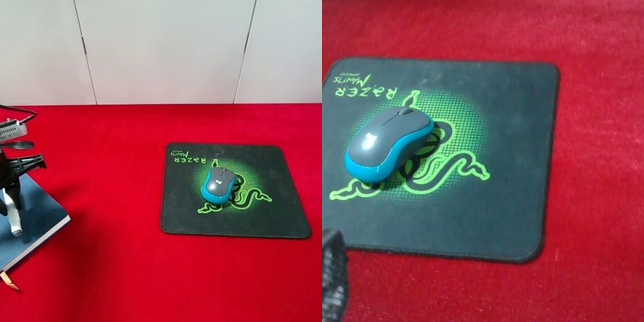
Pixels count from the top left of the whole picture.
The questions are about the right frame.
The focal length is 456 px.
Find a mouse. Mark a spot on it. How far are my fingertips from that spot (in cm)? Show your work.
Where the fingertips would meet: at (515, 256), depth ≈ 12.0 cm
Mouse: at (388, 142), depth ≈ 40.8 cm
Ahead = object depth - fingertip depth = 40.8 - 12.0 = 28.8 cm
Right of the fingertips ≈ -10.7 cm
Down from the fingertips ≈ -2.9 cm
Straight-line distance = √(ahead² + right² + down²) = √(28.8² + (-10.7)² + (-2.9)²) = 30.9 cm
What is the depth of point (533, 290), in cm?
35.5
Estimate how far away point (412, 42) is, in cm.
58.0
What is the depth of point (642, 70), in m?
0.517
